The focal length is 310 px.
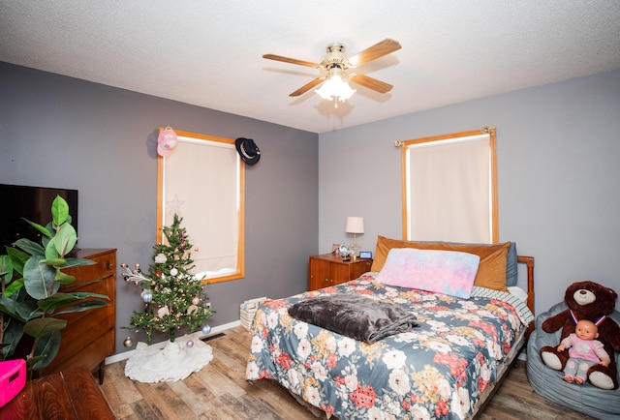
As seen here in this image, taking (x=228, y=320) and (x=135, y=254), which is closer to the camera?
(x=135, y=254)

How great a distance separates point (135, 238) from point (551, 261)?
4081 millimetres

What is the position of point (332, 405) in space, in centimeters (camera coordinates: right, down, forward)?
(14, 120, 193)

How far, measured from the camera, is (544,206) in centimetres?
300

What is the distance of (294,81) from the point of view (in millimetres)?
2920

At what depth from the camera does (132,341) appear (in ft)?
10.3

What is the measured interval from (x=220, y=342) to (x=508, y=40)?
12.4 feet

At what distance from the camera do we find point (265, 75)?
110 inches

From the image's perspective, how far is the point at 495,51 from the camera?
2.38 m

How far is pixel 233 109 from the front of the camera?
12.4ft

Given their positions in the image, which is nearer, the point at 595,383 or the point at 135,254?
the point at 595,383

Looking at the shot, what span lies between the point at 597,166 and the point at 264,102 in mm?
3214

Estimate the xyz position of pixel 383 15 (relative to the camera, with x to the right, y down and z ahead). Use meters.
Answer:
(0.45, -1.20, 1.93)

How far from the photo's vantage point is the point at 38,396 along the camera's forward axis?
3.63 feet

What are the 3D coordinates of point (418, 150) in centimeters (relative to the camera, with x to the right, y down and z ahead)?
(134, -73, 387)

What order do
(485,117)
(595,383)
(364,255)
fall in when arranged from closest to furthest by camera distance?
(595,383) < (485,117) < (364,255)

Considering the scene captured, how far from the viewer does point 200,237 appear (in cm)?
369

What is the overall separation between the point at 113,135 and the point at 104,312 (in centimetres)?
166

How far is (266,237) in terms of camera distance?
430 centimetres

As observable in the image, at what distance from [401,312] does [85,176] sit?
118 inches

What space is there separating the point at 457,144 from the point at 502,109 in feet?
1.75

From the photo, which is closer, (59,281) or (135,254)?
(59,281)

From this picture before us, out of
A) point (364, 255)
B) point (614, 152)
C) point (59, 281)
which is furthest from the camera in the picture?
point (364, 255)
